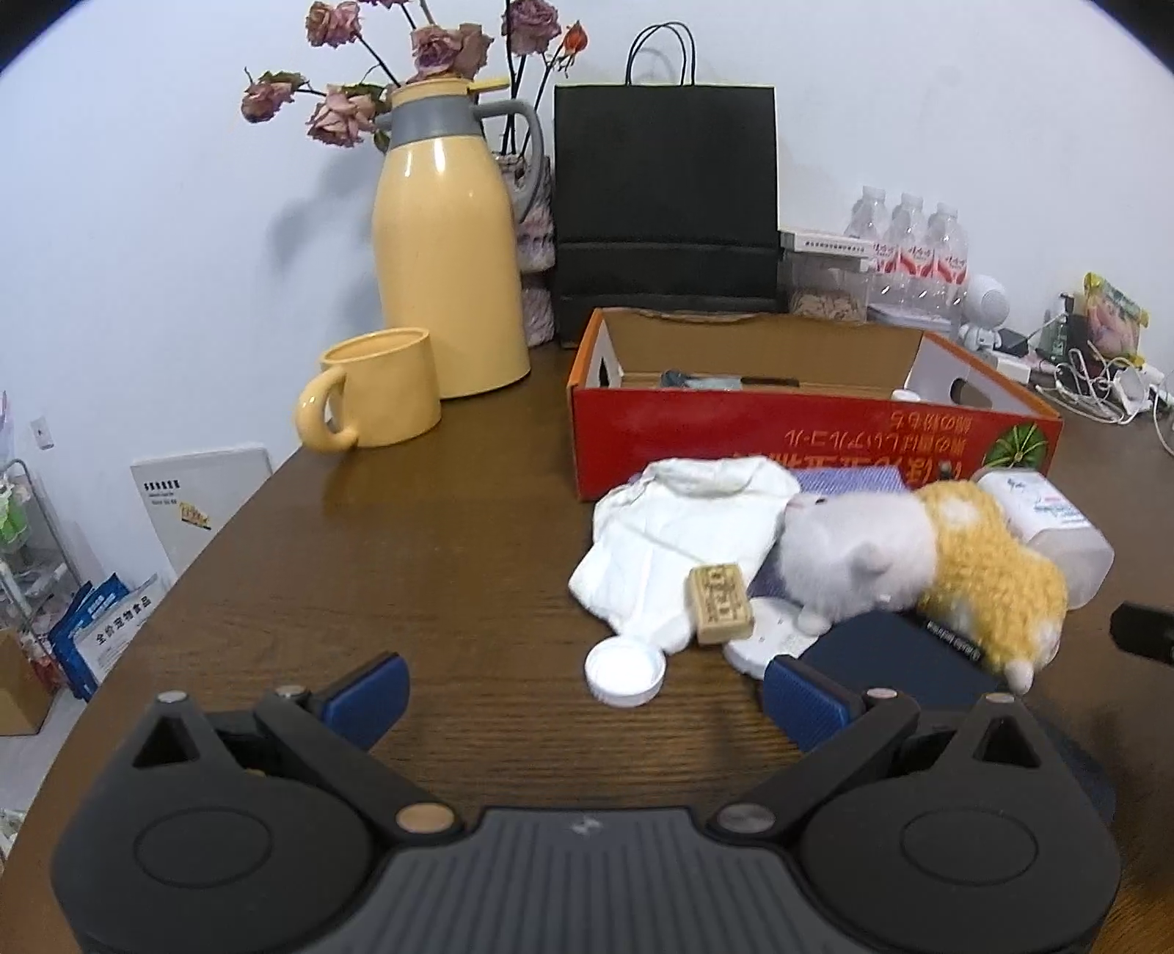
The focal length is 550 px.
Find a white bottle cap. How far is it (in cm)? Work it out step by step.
Location: (625, 671)
Endpoints: (585, 660), (661, 685)
Span in the image = √((661 - 585)² + (685 - 660)²) = 80 px
True span ≈ 3.1 cm
Depth = focal length · true span / span in the image = 550 · 3.1 / 80 = 21.3 cm
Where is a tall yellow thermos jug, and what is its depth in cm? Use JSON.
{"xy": [446, 213], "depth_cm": 40.5}
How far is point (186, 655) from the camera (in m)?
0.223
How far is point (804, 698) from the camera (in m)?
0.114
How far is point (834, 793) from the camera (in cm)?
6.5
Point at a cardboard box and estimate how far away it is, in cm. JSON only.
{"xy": [829, 409], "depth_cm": 27.2}
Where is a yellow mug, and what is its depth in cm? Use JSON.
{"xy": [376, 379], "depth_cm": 38.5}
